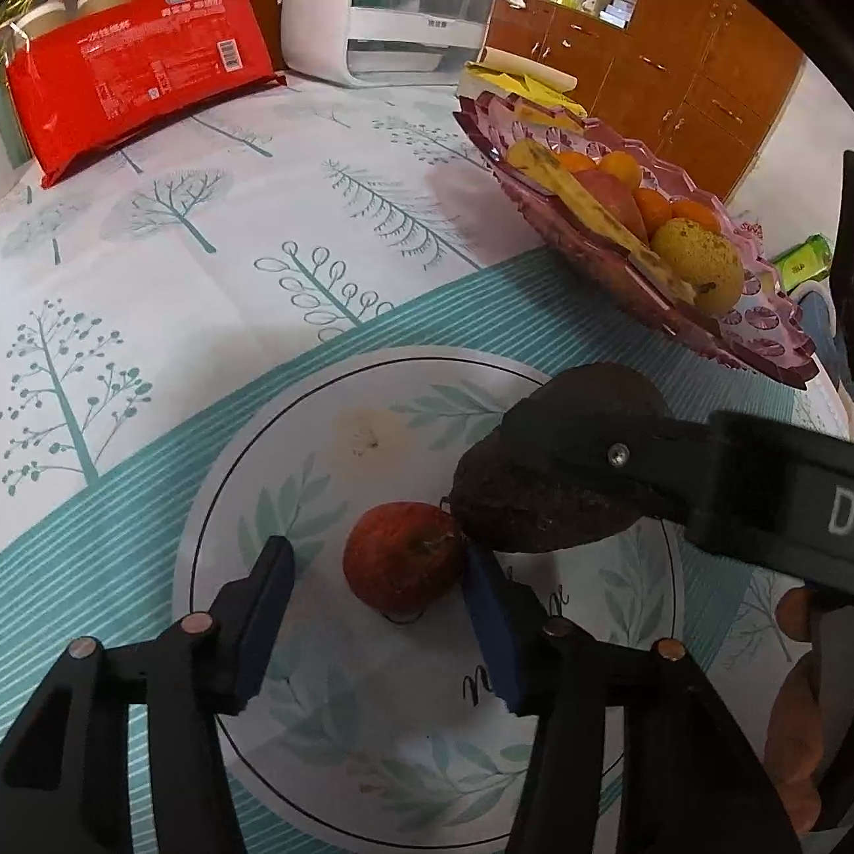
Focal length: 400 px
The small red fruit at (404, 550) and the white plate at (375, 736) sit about 0.064 metres from each other.
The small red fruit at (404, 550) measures 0.034 metres across.
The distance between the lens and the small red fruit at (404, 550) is 0.105 metres.
